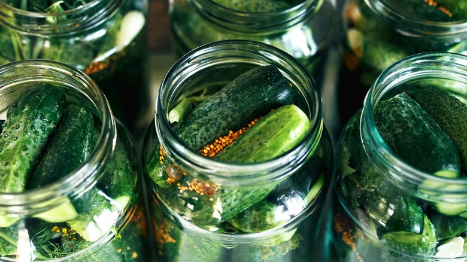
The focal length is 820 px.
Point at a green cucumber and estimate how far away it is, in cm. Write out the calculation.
Position in the image: (223, 113)
Opposite edges: (144, 164), (283, 76)
Apparent size = sqrt((283 - 144)**2 + (164 - 76)**2) = 165 px
True size ~ 8.5 cm
Depth = focal length * true size / apparent size = 820 * 8.5 / 165 = 42.2 cm
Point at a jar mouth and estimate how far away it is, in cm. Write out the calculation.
Position in the image: (249, 59)
Opposite edges: (161, 84), (319, 139)
Apparent size = sqrt((319 - 161)**2 + (139 - 84)**2) = 167 px
True size ~ 8.6 cm
Depth = focal length * true size / apparent size = 820 * 8.6 / 167 = 42.2 cm
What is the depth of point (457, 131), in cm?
42.3
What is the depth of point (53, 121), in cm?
43.2
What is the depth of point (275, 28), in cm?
48.7
